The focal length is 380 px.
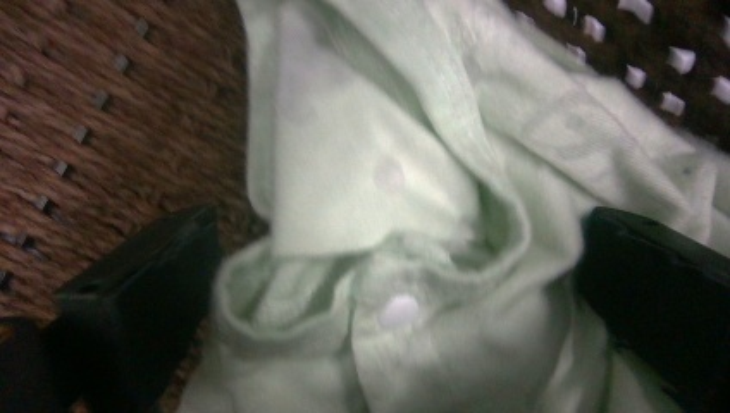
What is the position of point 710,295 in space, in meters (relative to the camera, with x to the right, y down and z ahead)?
(0.058, 0.015, 0.062)

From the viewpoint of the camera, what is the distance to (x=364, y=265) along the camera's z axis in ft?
0.281

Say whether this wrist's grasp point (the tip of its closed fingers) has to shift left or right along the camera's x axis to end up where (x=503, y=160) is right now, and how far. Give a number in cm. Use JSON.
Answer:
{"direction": "right", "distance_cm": 2.3}

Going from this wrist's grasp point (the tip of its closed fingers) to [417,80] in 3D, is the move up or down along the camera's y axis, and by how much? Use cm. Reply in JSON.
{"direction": "up", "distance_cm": 3.6}

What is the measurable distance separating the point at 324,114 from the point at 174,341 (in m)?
0.055

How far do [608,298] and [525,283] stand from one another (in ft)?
0.056

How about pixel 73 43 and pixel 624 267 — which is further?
pixel 73 43

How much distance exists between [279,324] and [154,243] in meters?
0.032

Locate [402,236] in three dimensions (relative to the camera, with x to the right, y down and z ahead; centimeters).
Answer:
(0.8, 0.7, 8.7)

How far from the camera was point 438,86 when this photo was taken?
0.272 feet

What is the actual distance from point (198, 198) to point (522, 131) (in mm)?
94

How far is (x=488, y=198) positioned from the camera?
0.088 metres

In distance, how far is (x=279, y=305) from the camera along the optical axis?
0.085 m

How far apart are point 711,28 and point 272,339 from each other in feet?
0.338

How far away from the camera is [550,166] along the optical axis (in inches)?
3.40

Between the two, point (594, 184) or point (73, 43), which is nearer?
point (594, 184)

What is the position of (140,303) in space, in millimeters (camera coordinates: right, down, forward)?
(-37, 16, 61)

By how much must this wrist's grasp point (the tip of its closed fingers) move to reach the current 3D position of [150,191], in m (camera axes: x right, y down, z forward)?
(-0.076, -0.012, 0.002)

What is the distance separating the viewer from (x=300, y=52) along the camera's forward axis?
0.283 feet

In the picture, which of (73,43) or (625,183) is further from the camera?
(73,43)

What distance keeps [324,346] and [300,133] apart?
48 mm

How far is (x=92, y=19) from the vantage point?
0.383ft

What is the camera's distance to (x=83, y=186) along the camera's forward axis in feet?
0.375

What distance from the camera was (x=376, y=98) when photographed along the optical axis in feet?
0.280

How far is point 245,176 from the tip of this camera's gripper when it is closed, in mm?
50
